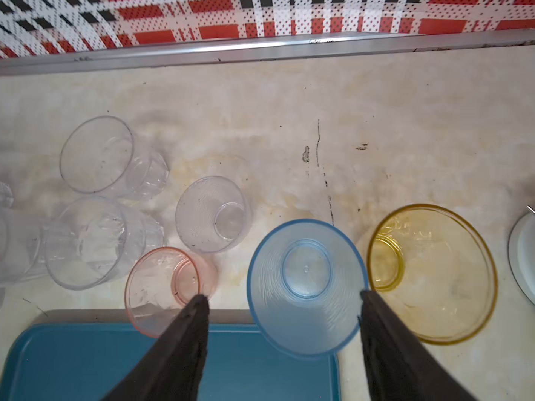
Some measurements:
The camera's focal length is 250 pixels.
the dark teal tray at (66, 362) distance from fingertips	14 in
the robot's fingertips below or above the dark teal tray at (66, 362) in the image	above
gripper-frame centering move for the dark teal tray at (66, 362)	left by 10 in; down by 9 in
